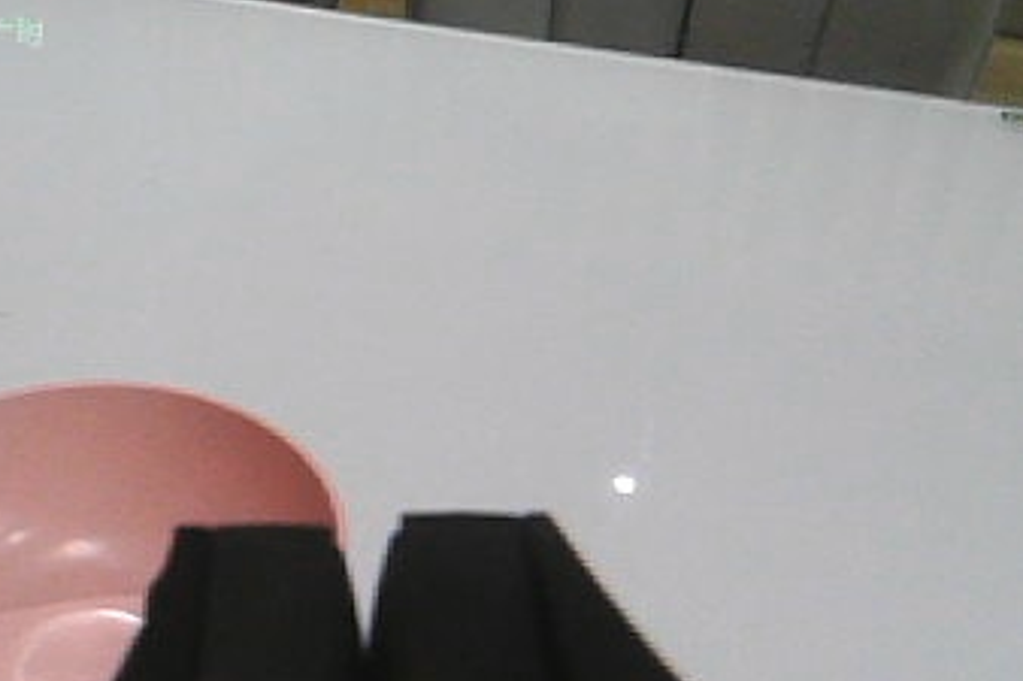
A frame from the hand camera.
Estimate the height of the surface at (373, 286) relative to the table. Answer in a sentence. The surface at (373, 286) is 0.0 centimetres above the table.
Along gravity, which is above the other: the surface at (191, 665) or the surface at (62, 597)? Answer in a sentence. The one that's higher is the surface at (191, 665).
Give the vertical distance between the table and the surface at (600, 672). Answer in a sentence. The surface at (600, 672) is 24.9 centimetres above the table.
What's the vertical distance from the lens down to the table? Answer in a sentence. The camera is 31.3 centimetres above the table.
